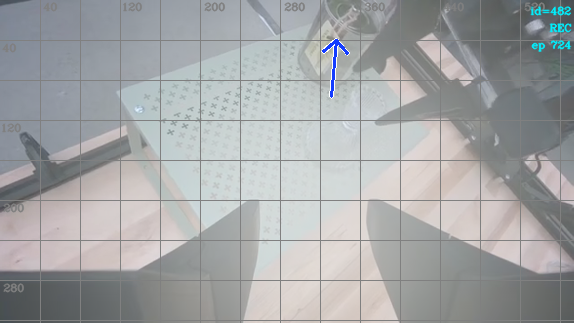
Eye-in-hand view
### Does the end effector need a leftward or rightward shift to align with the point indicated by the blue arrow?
Right.

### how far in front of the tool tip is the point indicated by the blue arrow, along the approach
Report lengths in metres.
About 0.243m.

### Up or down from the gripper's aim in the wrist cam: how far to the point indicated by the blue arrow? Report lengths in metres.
0.074m up.

